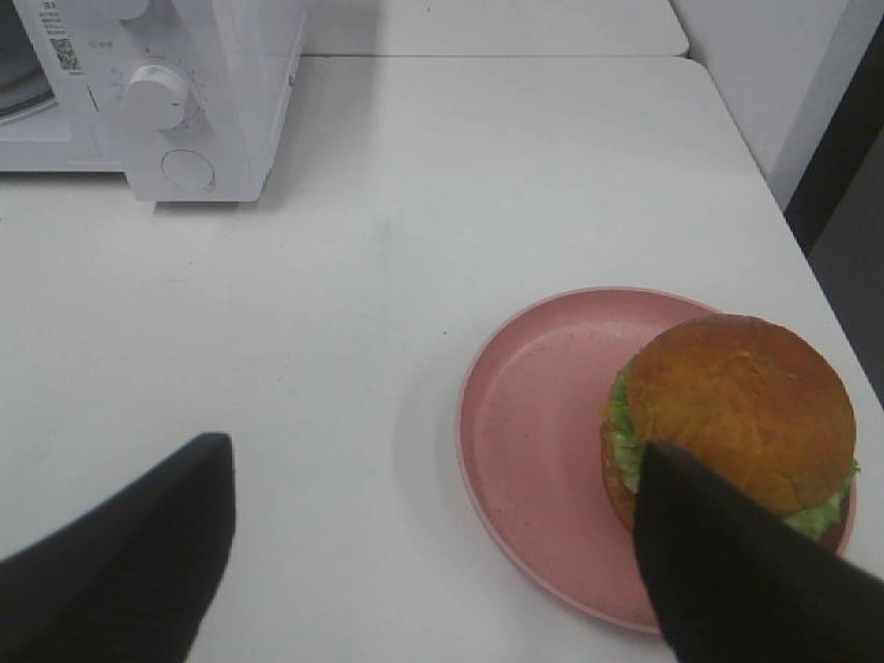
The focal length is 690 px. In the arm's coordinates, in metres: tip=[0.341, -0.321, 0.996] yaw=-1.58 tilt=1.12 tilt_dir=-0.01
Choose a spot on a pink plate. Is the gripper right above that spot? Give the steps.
Pink plate: pixel (532, 442)
Where the gripper would land: below the image
Error right in the image ≈ 0.059 m
Error up in the image ≈ 0.152 m
Image right, in the arm's axes = (cos(yaw), sin(yaw)) = (cos(-1.58), sin(-1.58)) = (-0.009, -1.000)
Image up, in the arm's axes = (-sin(yaw), cos(yaw)) = (1.000, -0.009)
Move = error right × image right + error up × image up = 0.059 × (-0.009, -1.000) + 0.152 × (1.000, -0.009) = (0.151, -0.060) m
Target = tip + move = (0.341, -0.321) + (0.151, -0.060) = (0.492, -0.381) m
Distance to move = √(0.151² + (-0.060)²) = 0.162 m
Lined up (within 0.02 m)? 0.162 ≥ 0.02, so no
